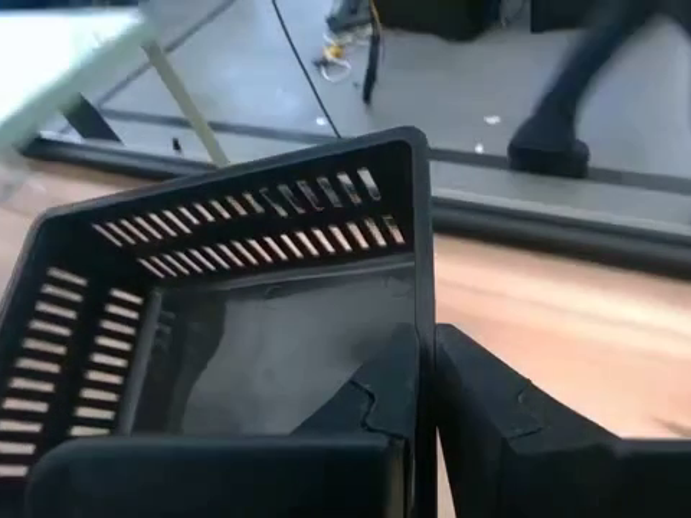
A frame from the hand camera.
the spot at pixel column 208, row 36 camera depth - 3.01 m
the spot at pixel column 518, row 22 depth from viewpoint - 2.14 m
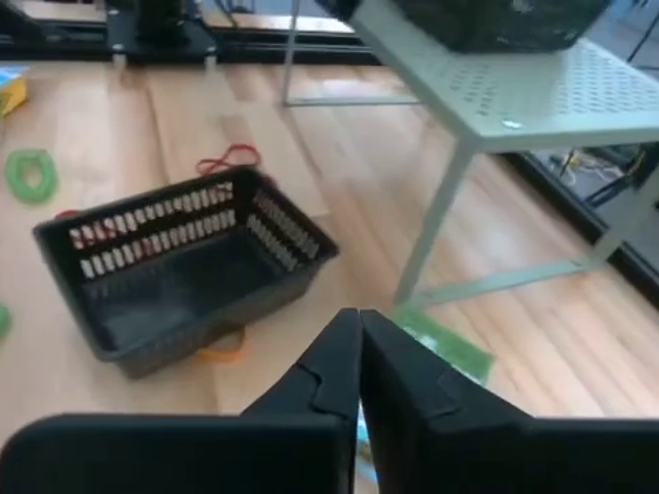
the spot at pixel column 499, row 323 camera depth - 0.35 m
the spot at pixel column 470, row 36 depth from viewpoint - 0.32 m
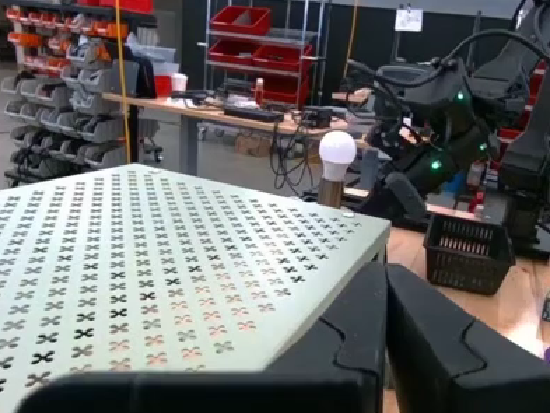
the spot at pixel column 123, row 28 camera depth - 2.63 m
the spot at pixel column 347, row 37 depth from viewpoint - 4.64 m
